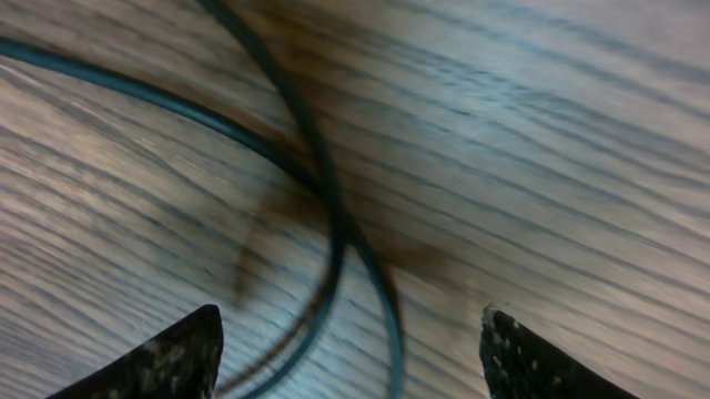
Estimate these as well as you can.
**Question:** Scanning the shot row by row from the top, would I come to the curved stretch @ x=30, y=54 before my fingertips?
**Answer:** Yes.

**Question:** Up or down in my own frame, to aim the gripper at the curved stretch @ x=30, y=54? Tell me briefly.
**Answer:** It's up in the gripper's frame.

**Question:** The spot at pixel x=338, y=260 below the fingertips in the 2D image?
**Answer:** No.

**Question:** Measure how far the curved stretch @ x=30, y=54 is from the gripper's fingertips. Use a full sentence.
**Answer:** The gap between the jaw tips and the curved stretch @ x=30, y=54 is about 10.7 centimetres.

